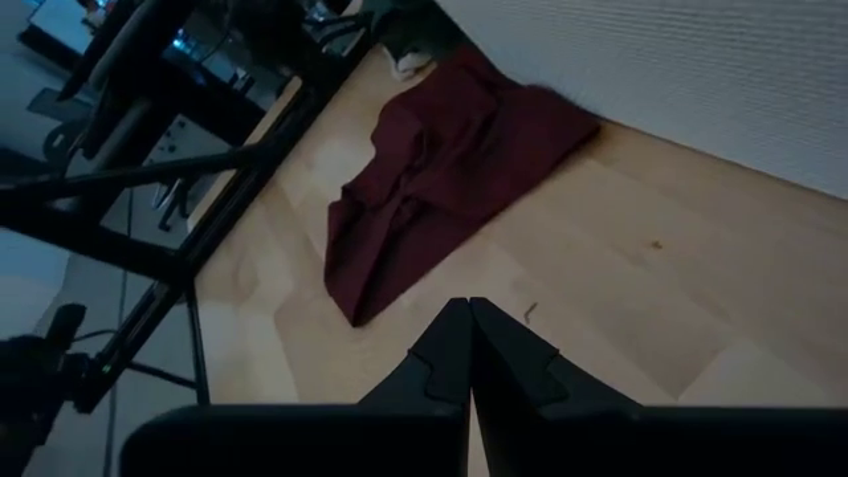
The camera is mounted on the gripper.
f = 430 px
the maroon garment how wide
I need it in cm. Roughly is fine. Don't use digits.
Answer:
Twenty-three centimetres.
